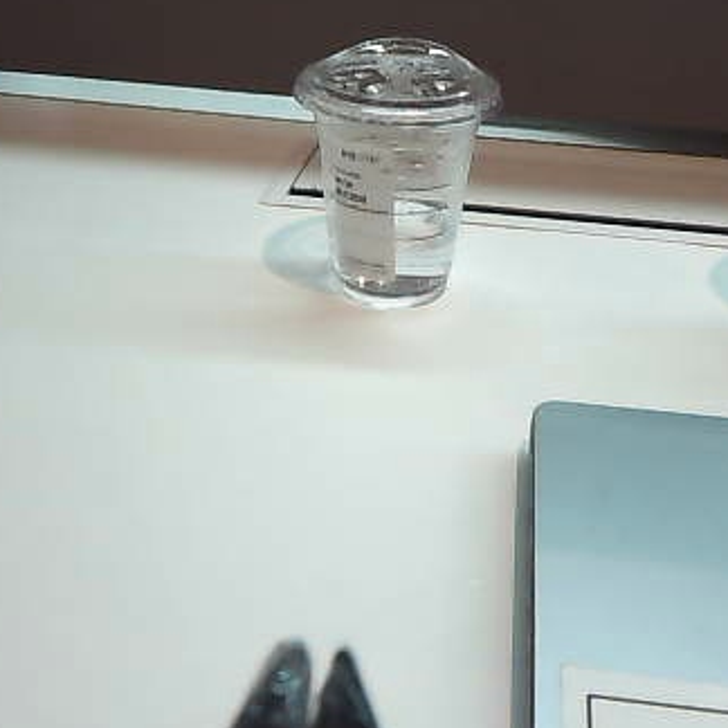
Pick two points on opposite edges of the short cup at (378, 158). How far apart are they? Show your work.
True size ≈ 13.0 cm
Edges: (342, 290), (411, 39)
Size in pixels = √((411 - 342)² + (290 - 39)²) = 260 px
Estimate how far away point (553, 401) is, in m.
0.433
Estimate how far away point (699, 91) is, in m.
0.691
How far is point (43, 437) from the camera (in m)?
0.396
